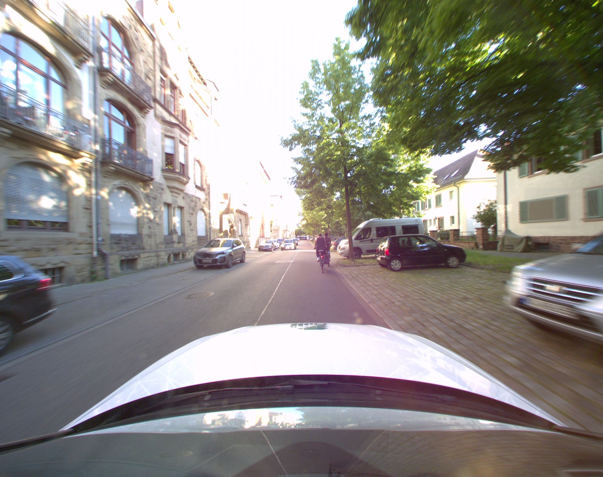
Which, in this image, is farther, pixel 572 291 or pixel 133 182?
pixel 133 182

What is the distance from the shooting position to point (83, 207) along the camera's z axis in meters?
8.20

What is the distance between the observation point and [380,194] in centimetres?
1139

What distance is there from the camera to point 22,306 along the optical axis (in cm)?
339

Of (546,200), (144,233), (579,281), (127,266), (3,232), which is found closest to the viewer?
(579,281)

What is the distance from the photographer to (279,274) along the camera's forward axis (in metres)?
9.43

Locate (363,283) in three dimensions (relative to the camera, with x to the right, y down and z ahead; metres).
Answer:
(1.82, 1.45, 7.14)

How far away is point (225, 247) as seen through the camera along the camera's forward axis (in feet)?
41.0

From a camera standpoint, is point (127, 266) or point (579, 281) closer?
point (579, 281)

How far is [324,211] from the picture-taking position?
23451mm

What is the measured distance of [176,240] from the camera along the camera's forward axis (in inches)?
556

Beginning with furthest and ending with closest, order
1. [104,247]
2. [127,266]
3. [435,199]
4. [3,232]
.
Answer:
[435,199] → [127,266] → [104,247] → [3,232]

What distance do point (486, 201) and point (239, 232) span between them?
24833mm

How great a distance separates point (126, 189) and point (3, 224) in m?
4.87

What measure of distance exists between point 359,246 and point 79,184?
1327 centimetres

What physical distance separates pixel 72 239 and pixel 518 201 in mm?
22623

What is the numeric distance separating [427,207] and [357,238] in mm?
20799

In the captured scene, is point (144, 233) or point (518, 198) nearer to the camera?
point (144, 233)

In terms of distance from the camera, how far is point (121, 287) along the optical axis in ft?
24.2

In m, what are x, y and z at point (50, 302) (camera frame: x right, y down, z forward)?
(-4.28, 1.09, 3.79)

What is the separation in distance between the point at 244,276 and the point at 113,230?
6.12 meters

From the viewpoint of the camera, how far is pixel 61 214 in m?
7.69

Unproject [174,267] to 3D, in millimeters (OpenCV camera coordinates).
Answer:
(-7027, 1621, 12037)
